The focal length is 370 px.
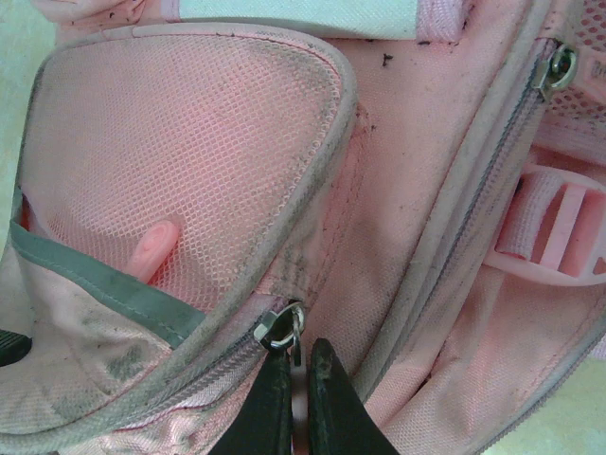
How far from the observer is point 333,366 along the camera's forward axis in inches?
3.34

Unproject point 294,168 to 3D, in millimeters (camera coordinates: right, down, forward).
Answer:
(-3, -18, 114)

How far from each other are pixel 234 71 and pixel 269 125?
0.03 m

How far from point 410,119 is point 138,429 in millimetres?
126

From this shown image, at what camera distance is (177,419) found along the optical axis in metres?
0.11

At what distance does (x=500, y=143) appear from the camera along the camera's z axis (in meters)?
0.11

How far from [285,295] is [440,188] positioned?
0.06m

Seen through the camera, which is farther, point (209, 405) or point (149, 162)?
point (149, 162)

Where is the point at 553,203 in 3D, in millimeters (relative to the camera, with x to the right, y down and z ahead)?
(81, -8, 119)

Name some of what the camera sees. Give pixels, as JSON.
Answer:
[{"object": "mesh pocket", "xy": [189, 153]}]

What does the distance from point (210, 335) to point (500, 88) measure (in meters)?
0.11

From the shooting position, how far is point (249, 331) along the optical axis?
0.10 meters

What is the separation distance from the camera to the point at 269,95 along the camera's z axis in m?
0.12

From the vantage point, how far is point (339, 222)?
0.12 metres

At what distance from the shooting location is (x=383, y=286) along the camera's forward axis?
0.11 m

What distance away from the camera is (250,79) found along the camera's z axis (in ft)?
0.42
